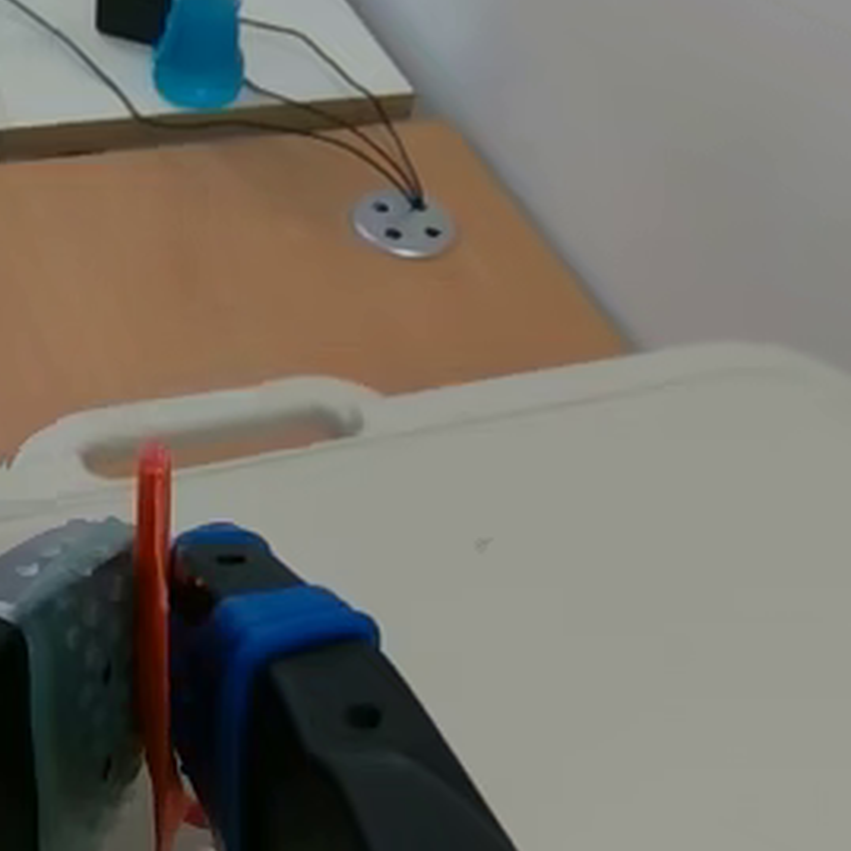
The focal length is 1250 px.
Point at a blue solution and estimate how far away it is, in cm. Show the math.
Location: (200, 61)
Opposite edges: (159, 42), (238, 42)
Size in the image = 238 - 159 = 79 px
Physical size: about 5.8 cm
Distance from the camera = focal length * physical size / size in the image = 1250 * 5.8 / 79 = 91.8 cm
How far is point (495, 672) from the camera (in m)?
0.391
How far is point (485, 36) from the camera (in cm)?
91.7
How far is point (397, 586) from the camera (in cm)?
40.5
